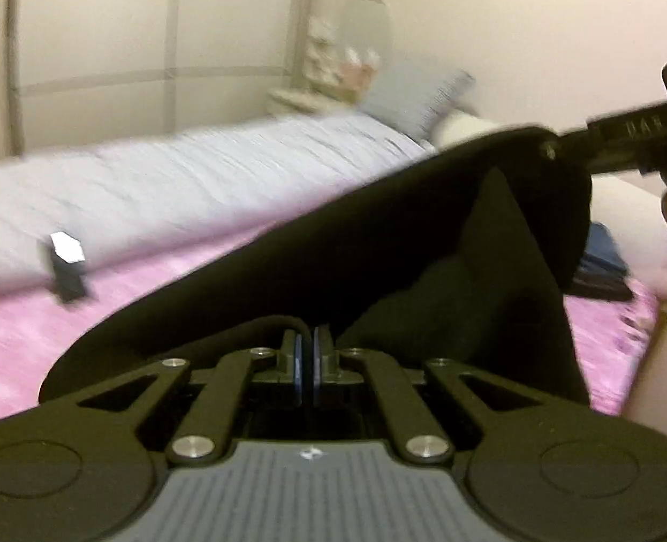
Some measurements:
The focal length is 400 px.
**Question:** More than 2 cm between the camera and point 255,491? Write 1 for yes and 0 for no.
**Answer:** 1

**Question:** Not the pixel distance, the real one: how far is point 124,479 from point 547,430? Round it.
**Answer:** 7 cm

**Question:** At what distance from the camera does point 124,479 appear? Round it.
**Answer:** 5 cm

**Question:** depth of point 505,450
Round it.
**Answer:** 6 cm

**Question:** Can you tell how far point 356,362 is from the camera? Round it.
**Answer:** 11 cm

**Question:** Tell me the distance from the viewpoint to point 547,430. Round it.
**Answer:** 6 cm

